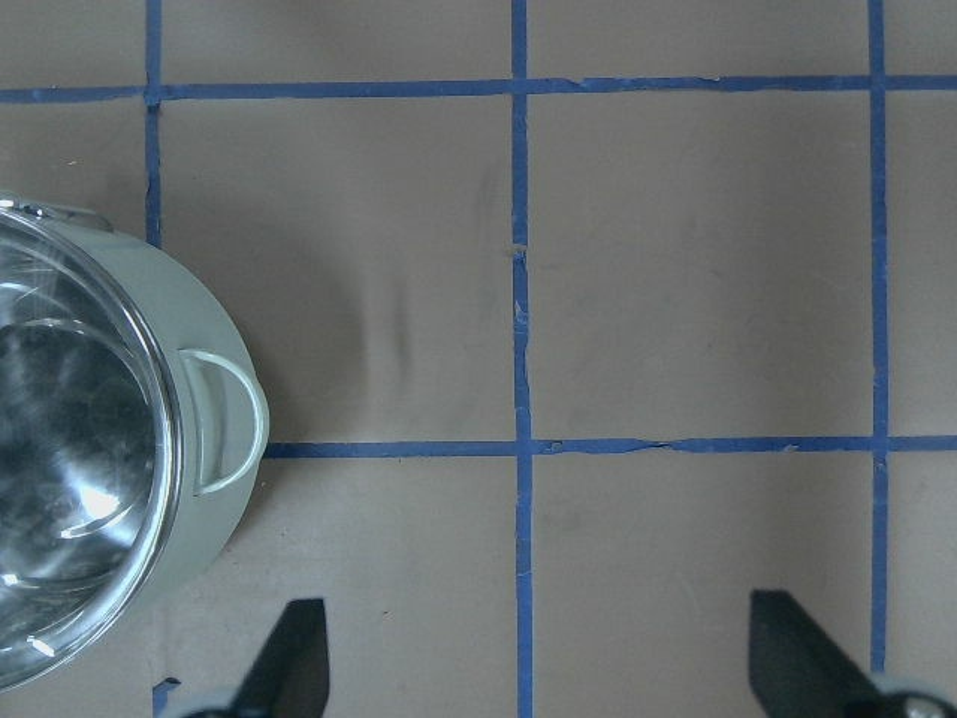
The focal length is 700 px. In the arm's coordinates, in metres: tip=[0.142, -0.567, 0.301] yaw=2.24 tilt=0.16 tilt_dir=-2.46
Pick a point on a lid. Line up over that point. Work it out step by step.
Lid: at (87, 425)
Going straight down, the gripper lands at: (503, 466)
Offset right in the picture ≈ -0.253 m
Offset up in the picture ≈ 0.035 m
Picture right, in the arm's axes = (cos(yaw), sin(yaw)) = (cos(2.24), sin(2.24)) = (-0.620, 0.784)
Picture up, in the arm's axes = (-sin(yaw), cos(yaw)) = (-0.784, -0.620)
Move = offset right × picture right + offset up × picture up = -0.253 × (-0.620, 0.784) + 0.035 × (-0.784, -0.620) = (0.129, -0.220) m
New position = tip + move = (0.142, -0.567) + (0.129, -0.220) = (0.271, -0.787) m
Distance to move = √(0.129² + (-0.220)²) = 0.255 m
Lined up before moving (within 0.02 m)? 0.255 ≥ 0.02, so no
